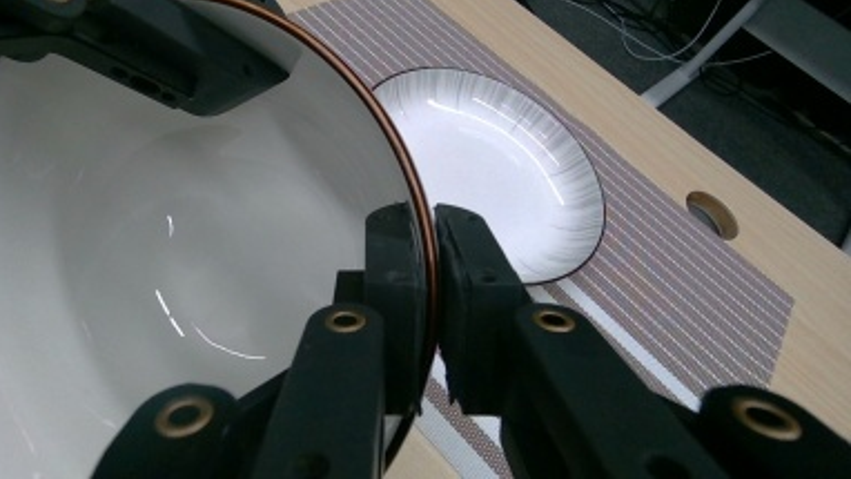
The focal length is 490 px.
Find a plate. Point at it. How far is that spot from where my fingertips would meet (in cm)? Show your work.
Where the fingertips would meet: at (416, 239), depth: about 11.2 cm
Plate: at (497, 154), depth: about 36.8 cm
Forward = object depth - fingertip depth = 36.8 - 11.2 = 25.6 cm
Right of the fingertips: about 8.2 cm
Down from the fingertips: about -4.9 cm
Straight-line distance = sqrt(forward^2 + right^2 + down^2) = sqrt(25.6^2 + 8.2^2 + (-4.9)^2) = 27.3 cm
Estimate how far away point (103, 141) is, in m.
0.11
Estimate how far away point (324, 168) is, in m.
0.11
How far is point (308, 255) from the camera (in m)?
0.13
